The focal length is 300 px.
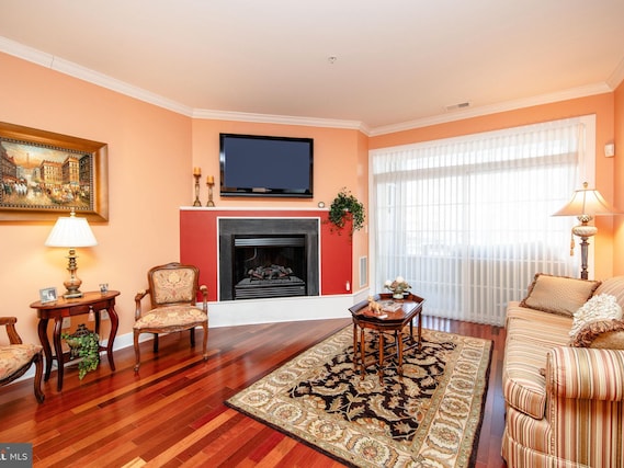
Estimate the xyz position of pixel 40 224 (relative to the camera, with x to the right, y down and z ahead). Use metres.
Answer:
(-2.42, -0.09, 2.61)

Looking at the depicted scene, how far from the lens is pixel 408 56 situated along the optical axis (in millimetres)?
2699

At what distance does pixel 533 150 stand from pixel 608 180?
767mm

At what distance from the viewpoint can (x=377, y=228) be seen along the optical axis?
4.69 metres

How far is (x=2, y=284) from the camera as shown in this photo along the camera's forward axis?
240 cm

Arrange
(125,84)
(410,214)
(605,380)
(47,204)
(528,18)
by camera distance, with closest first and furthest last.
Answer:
1. (605,380)
2. (528,18)
3. (47,204)
4. (125,84)
5. (410,214)

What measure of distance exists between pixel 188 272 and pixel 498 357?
3.33 meters

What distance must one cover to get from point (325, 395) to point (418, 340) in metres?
1.40

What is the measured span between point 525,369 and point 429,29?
2.45 meters

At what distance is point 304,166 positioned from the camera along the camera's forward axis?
4.16 metres

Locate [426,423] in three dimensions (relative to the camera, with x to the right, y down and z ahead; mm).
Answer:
(732, 1219, 1927)

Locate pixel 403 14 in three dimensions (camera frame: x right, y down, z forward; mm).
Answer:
(658, -1589, 2172)

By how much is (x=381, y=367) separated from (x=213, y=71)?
10.3 feet

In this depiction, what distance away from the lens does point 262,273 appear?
13.8 ft

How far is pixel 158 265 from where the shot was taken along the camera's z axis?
3483 mm

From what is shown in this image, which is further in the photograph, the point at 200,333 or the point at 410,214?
the point at 410,214

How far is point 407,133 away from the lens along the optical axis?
4424 millimetres

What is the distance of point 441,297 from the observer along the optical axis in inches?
166

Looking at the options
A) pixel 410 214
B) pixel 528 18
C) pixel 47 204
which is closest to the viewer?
pixel 528 18

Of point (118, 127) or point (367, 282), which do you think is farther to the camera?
point (367, 282)

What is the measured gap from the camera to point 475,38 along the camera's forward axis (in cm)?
245

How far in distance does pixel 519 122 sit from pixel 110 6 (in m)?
4.26
